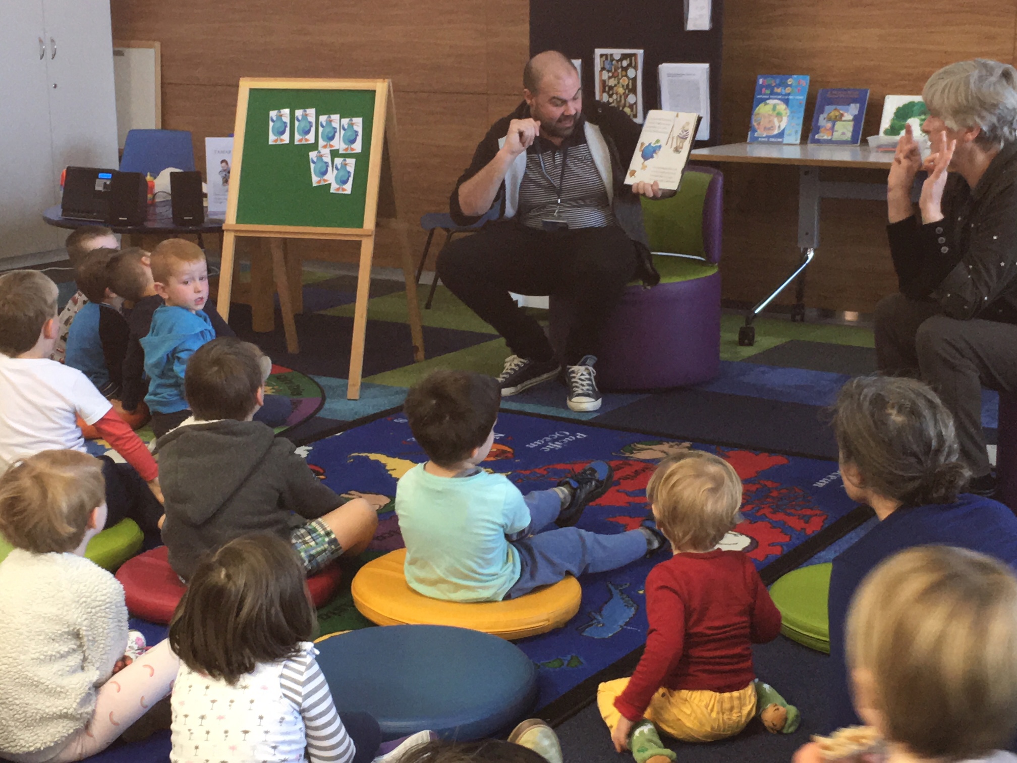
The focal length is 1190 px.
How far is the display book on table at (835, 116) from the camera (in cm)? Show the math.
Edges: (808, 142), (868, 89)
Actual size ≈ 36.6 cm
Apparent size = √((868 − 808)² + (142 − 89)²) = 80 px
Depth = focal length × actual size ÷ apparent size = 1190 × 36.6 ÷ 80 = 544.4 cm
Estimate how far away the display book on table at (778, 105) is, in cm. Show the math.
Edges: (780, 74), (780, 143)
Actual size ≈ 32.4 cm
Apparent size = 143 − 74 = 69 px
Depth = focal length × actual size ÷ apparent size = 1190 × 32.4 ÷ 69 = 558.8 cm
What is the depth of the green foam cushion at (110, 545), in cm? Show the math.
Edges: (94, 562), (138, 525)
Actual size ≈ 14.9 cm
Apparent size = √((138 − 94)² + (562 − 525)²) = 57 px
Depth = focal length × actual size ÷ apparent size = 1190 × 14.9 ÷ 57 = 311.1 cm
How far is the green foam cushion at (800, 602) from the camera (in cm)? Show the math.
Edges: (824, 563), (824, 652)
Actual size ≈ 20.4 cm
Apparent size = 652 − 563 = 89 px
Depth = focal length × actual size ÷ apparent size = 1190 × 20.4 ÷ 89 = 272.8 cm
